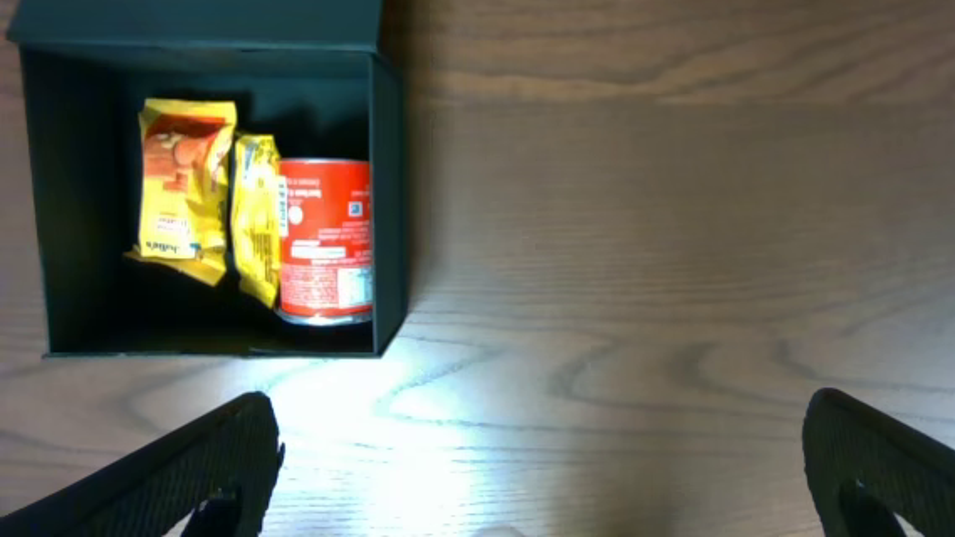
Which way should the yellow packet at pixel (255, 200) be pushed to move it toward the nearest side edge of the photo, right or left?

left

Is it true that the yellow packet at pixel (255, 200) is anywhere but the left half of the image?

no

